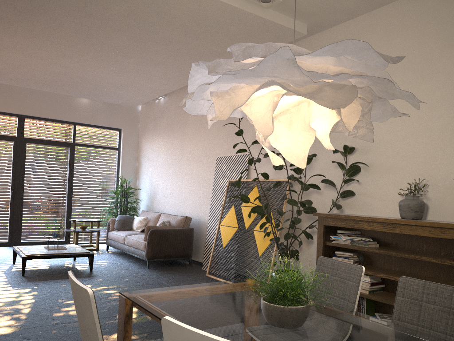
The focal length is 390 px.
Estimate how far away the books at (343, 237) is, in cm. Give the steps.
Endpoints: (330, 236), (360, 237)
True size ≈ 34.9 cm
Size in pixels = √((360 − 330)² + (237 − 236)²) = 30 px
Distance from the camera = focal length × true size / size in pixels = 390 × 34.9 / 30 = 453.7 cm
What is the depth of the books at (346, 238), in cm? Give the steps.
Endpoints: (330, 236), (358, 237)
True size ≈ 32.7 cm
Size in pixels = √((358 − 330)² + (237 − 236)²) = 28 px
Distance from the camera = focal length × true size / size in pixels = 390 × 32.7 / 28 = 455.5 cm
